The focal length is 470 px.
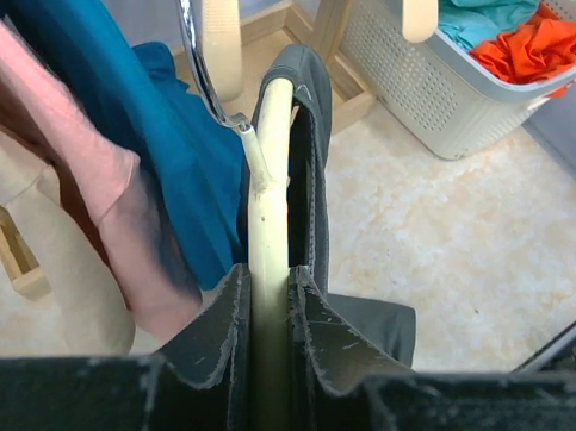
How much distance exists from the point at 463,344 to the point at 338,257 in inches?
7.96

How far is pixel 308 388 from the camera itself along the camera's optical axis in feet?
0.243

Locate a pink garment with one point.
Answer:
(26,110)

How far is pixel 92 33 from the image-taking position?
0.784 ft

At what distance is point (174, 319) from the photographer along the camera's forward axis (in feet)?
1.369

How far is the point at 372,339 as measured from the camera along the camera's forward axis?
2.003ft

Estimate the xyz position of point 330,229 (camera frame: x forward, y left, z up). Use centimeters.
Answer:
(67.7, -6.1, -2.0)

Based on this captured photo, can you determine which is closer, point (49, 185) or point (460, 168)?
point (49, 185)

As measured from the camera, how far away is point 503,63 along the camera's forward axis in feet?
2.058

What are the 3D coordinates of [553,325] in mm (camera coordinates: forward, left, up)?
(653, -368, -153)

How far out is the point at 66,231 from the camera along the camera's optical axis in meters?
0.274

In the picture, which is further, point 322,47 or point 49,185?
point 322,47

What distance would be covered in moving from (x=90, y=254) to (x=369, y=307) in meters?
0.420

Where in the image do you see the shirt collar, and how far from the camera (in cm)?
[309,110], 20.5 cm

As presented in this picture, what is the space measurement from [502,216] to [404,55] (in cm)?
28.3

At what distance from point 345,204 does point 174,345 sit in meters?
0.622

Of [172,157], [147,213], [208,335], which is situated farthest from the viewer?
[147,213]

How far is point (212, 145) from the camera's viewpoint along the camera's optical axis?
2.138 ft

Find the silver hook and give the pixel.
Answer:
[186, 26]

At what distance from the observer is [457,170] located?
29.13 inches
